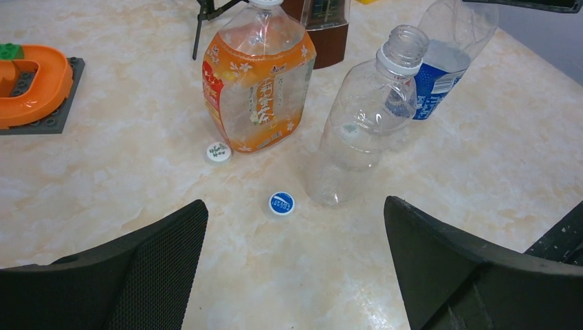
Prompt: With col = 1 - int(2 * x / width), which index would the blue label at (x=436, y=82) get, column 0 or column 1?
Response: Column 0.

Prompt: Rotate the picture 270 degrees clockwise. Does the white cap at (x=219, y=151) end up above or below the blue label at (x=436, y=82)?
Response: Below.

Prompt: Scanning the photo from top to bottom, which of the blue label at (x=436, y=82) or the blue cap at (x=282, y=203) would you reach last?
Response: The blue cap.

